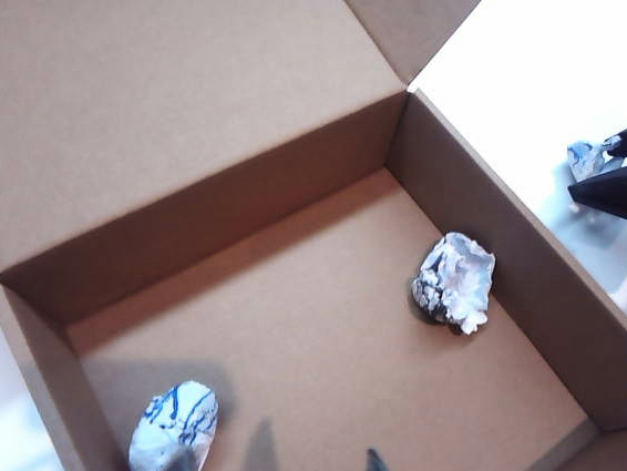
What depth would a depth sensor at the camera report for the box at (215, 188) (cm)? Number only. -> 22.2
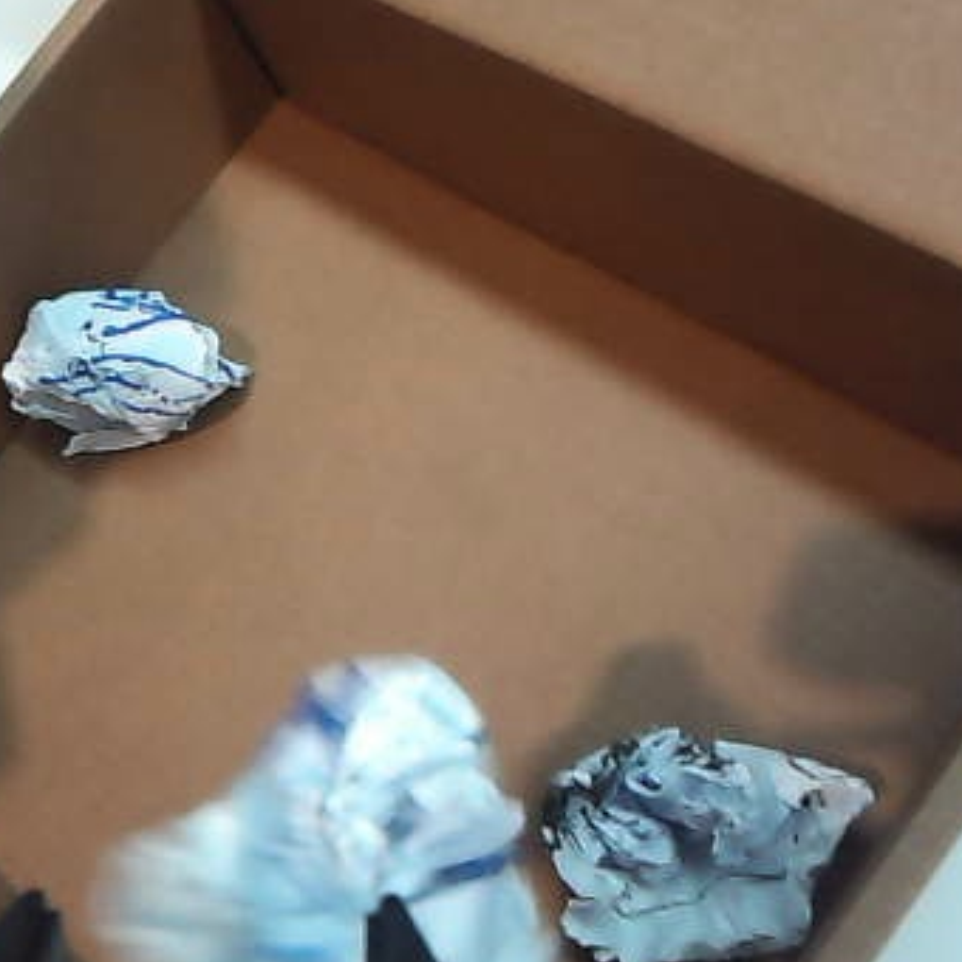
What depth would a depth sensor at the camera report for the box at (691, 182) (cm)? Number only. -> 21.0
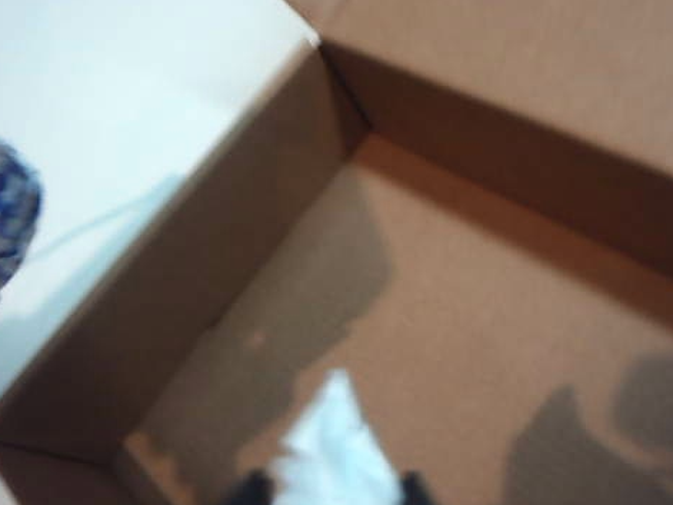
What depth would a depth sensor at the camera report for the box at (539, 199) (cm)? Number only. -> 24.3
